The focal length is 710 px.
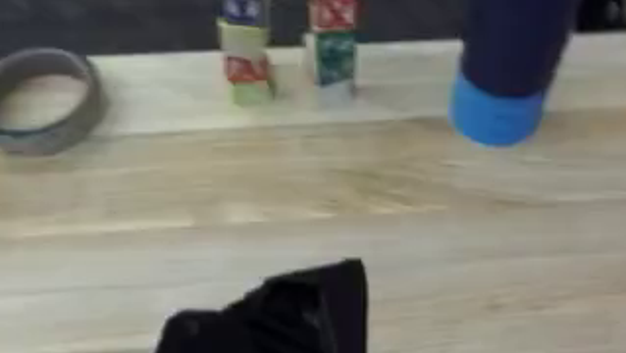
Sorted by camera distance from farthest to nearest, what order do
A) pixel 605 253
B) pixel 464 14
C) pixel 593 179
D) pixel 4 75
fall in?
pixel 464 14, pixel 4 75, pixel 593 179, pixel 605 253

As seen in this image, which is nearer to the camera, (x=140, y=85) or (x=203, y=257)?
(x=203, y=257)

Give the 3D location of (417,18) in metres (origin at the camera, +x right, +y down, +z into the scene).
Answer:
(0.270, -0.405, 1.858)

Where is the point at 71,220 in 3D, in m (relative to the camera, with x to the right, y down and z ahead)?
(-0.176, 0.033, 0.537)

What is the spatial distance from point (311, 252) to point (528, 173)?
183mm

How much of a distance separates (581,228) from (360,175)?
0.172 m

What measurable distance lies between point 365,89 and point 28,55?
27.4cm

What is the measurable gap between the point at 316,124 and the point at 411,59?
0.356 ft

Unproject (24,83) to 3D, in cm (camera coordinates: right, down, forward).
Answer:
(-23.4, -7.5, 60.8)

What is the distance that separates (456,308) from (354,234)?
9.3 centimetres

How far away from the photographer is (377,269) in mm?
505

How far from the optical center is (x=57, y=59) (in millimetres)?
605

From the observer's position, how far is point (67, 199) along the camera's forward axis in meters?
0.549

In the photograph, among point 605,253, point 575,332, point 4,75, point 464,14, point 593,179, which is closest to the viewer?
point 575,332

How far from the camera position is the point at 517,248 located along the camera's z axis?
513 mm

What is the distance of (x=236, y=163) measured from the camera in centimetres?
56.4

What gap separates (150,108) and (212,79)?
2.30 inches

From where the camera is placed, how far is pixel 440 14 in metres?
1.862

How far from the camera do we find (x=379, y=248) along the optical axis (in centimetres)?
51.6

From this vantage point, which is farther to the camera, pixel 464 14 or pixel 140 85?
pixel 464 14

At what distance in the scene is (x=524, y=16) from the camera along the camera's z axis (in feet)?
1.541

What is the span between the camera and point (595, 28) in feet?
5.606

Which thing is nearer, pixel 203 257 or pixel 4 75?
pixel 203 257
